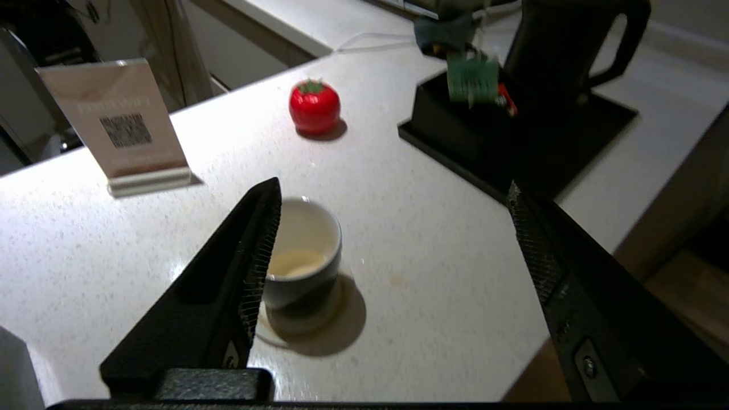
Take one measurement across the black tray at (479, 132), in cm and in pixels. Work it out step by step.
Actual size ~ 27.6 cm
Edge pixels: (412, 117), (593, 158)
Size in pixels = sqrt((593 - 412)**2 + (158 - 117)**2) = 186 px
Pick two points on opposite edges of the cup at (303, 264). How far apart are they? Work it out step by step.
Actual size ~ 10.5 cm
Edge pixels: (294, 311), (317, 203)
Size in pixels = sqrt((317 - 294)**2 + (311 - 203)**2) = 110 px
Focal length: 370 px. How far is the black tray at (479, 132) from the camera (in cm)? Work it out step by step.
Distance from the camera = focal length * actual size / size in pixels = 370 * 27.6 / 186 = 54.9 cm
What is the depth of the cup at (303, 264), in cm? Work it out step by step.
Distance from the camera = focal length * actual size / size in pixels = 370 * 10.5 / 110 = 35.3 cm
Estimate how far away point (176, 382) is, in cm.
6.2
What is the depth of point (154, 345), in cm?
6.9
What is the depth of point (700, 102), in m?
0.68
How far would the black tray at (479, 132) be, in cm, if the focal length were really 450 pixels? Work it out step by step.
Distance from the camera = focal length * actual size / size in pixels = 450 * 27.6 / 186 = 66.8 cm
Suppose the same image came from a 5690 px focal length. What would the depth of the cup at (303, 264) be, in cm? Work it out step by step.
Distance from the camera = focal length * actual size / size in pixels = 5690 * 10.5 / 110 = 543.1 cm
